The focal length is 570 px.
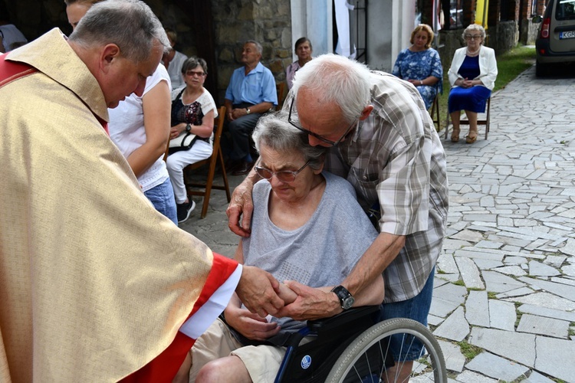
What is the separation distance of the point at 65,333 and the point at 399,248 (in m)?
1.13

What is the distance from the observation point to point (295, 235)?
7.07 ft

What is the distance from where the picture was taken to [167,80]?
8.43 ft

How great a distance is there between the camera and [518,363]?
9.61 ft

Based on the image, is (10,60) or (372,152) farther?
(372,152)

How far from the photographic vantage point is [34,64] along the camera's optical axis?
1378mm

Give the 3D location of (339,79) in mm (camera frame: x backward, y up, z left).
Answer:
(-1840, 363, -167)

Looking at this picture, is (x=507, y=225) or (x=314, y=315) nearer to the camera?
(x=314, y=315)

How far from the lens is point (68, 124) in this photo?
1314 mm

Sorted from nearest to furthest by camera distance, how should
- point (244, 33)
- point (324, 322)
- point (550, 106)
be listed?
point (324, 322) → point (244, 33) → point (550, 106)

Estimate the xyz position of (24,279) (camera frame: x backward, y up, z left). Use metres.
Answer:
(-1.32, -0.20, 0.61)

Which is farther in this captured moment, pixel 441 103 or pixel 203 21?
pixel 441 103

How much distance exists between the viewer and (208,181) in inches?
210

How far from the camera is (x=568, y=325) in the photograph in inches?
128

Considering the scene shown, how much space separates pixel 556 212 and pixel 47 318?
479cm

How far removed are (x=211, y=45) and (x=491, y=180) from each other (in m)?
3.67

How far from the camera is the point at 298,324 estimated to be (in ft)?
6.93

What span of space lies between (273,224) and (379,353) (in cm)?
62

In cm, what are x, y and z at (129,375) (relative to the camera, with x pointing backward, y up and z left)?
(-140, -45, 39)

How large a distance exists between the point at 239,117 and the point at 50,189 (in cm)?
535

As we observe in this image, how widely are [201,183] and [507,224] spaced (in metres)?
3.00

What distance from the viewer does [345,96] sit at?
1831 millimetres

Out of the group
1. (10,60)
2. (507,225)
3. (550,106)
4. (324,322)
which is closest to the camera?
(10,60)
